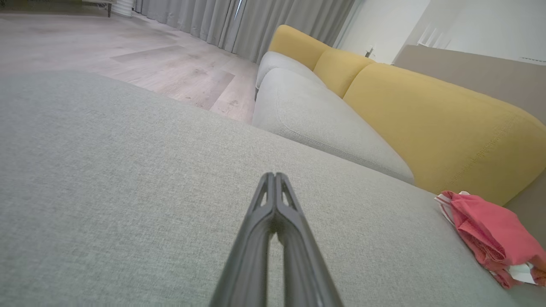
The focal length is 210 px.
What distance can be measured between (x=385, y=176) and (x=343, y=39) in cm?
308.8

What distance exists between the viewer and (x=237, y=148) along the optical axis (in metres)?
0.30

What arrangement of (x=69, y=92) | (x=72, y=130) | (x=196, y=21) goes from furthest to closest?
(x=196, y=21) → (x=69, y=92) → (x=72, y=130)

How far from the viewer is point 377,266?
0.22m

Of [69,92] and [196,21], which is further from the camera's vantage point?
[196,21]

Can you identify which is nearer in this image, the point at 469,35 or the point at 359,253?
the point at 359,253

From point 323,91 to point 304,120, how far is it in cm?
68.4

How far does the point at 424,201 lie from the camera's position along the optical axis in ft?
1.46

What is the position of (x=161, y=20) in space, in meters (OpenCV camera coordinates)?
(-1.630, -2.082, 2.972)

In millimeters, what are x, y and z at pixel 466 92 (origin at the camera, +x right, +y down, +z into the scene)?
(734, -266, 759)

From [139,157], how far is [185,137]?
71mm

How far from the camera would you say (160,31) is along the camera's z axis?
2.47 meters

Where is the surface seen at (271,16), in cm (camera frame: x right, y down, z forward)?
(-1.1, -215.5, 303.3)

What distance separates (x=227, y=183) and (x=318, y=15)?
11.964 ft

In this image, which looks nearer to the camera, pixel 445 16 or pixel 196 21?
pixel 445 16

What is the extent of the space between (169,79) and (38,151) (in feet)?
4.76

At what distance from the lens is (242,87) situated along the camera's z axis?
76.83 inches

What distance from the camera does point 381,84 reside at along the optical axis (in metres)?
1.20

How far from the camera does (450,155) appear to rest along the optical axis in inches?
27.20

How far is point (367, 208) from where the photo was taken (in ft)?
0.99

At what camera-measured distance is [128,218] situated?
15.7cm

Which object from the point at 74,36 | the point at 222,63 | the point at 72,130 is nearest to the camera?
the point at 72,130

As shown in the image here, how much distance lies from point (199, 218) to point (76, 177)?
0.11 m
